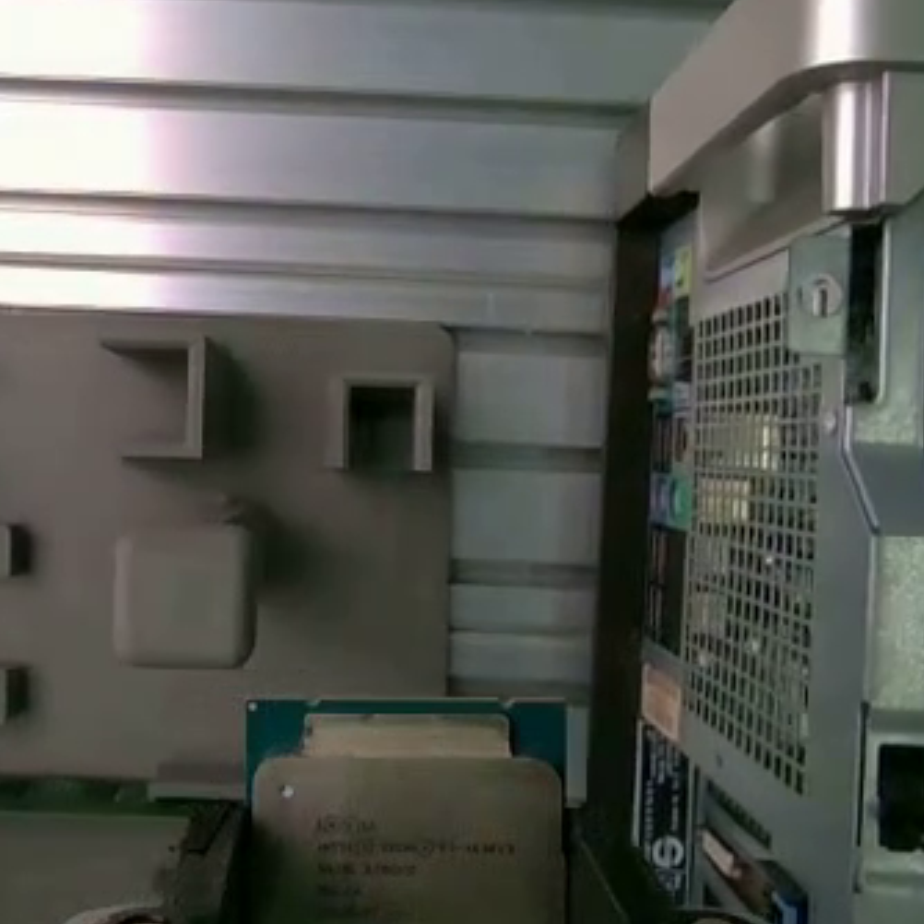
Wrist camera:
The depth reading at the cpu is 15 centimetres.
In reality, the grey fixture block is 3 centimetres wide.
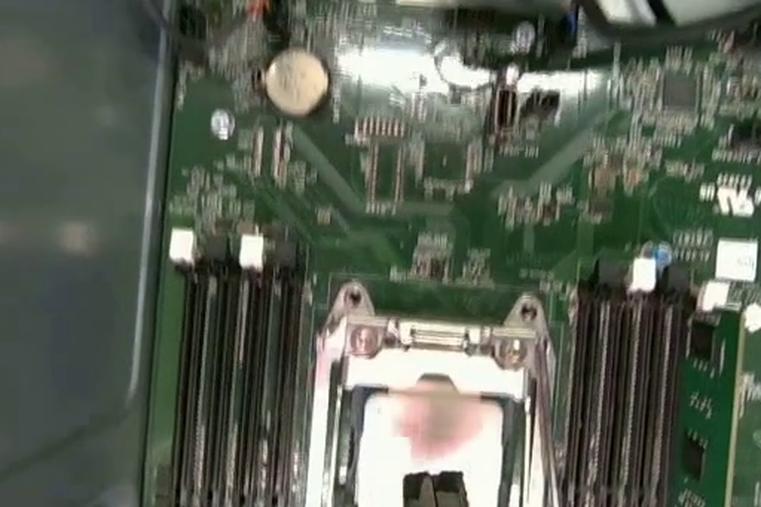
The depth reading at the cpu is 18 centimetres.
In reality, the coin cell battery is 2 centimetres wide.
